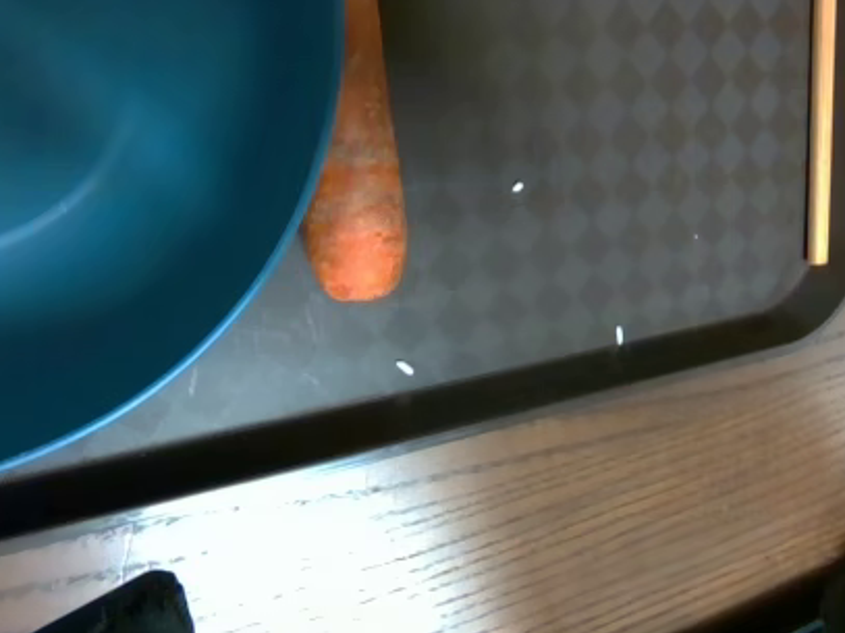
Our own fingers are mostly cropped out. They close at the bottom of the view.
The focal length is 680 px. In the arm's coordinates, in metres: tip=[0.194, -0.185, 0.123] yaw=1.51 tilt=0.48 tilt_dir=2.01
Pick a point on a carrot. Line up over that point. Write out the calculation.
Carrot: pixel (358, 210)
Where the gripper would land: (325, 385)
Offset right in the image ~ 0.006 m
Offset up in the image ~ 0.053 m
Image right, in the arm's axes = (cos(yaw), sin(yaw)) = (cos(1.51), sin(1.51)) = (0.061, 0.998)
Image up, in the arm's axes = (-sin(yaw), cos(yaw)) = (-0.998, 0.061)
Move = offset right * image right + offset up * image up = 0.006 * (0.061, 0.998) + 0.053 * (-0.998, 0.061) = (-0.053, 0.009) m
Target = tip + move = (0.194, -0.185) + (-0.053, 0.009) = (0.141, -0.176) m
Length of the move = sqrt((-0.053)**2 + 0.009**2) = 0.054 m
Lined up already (within 0.02 m)? 0.054 >= 0.02, so no
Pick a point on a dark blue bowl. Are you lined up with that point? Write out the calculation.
Dark blue bowl: pixel (79, 129)
Where the gripper would land: (325, 385)
Offset right in the image ~ -0.059 m
Offset up in the image ~ 0.074 m
Image right, in the arm's axes = (cos(yaw), sin(yaw)) = (cos(1.51), sin(1.51)) = (0.061, 0.998)
Image up, in the arm's axes = (-sin(yaw), cos(yaw)) = (-0.998, 0.061)
Move = offset right * image right + offset up * image up = -0.059 * (0.061, 0.998) + 0.074 * (-0.998, 0.061) = (-0.077, -0.054) m
Target = tip + move = (0.194, -0.185) + (-0.077, -0.054) = (0.117, -0.239) m
Length of the move = sqrt((-0.077)**2 + (-0.054)**2) = 0.094 m
Lined up (within 0.02 m)? 0.094 >= 0.02, so no
